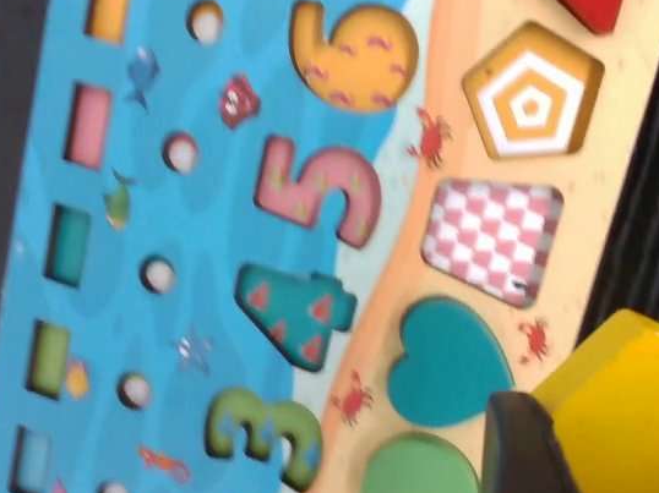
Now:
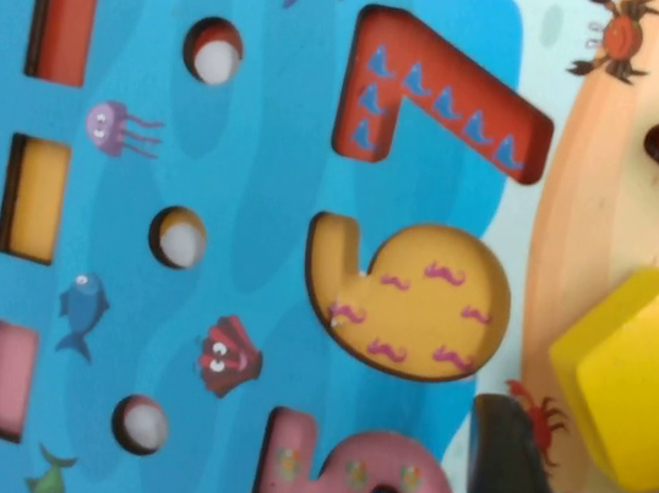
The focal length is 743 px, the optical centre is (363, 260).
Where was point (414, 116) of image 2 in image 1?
out of view
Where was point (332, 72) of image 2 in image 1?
out of view
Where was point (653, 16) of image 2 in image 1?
out of view
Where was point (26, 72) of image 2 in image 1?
out of view
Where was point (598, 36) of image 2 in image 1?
out of view
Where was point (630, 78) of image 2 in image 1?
out of view
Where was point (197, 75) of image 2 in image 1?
out of view
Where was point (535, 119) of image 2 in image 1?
out of view
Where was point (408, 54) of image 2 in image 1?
out of view
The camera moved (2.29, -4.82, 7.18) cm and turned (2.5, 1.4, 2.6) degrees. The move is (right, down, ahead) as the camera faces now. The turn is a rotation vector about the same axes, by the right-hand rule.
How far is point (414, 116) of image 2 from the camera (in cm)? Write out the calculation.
In image 1: out of view, so can't triangulate
Estimated depth ≈ 12.9 cm
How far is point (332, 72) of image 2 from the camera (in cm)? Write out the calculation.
In image 1: out of view, so can't triangulate
Estimated depth ≈ 13.1 cm
